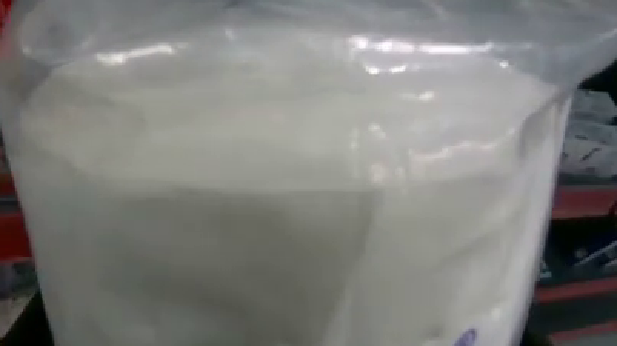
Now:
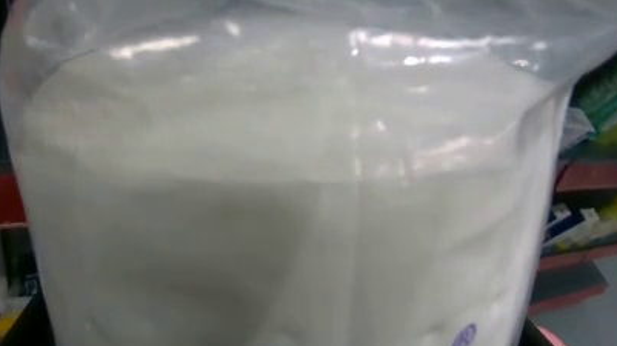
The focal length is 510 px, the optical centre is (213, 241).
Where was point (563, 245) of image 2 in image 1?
out of view
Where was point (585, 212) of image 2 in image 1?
out of view
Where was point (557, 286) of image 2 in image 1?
out of view
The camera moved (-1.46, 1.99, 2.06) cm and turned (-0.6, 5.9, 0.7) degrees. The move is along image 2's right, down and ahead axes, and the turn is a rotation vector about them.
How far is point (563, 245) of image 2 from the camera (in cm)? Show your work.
Same point in image 1: out of view, so can't triangulate
Depth by eye: about 125.3 cm
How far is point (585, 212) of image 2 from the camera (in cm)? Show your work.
Same point in image 1: out of view, so can't triangulate
Depth by eye: about 113.0 cm
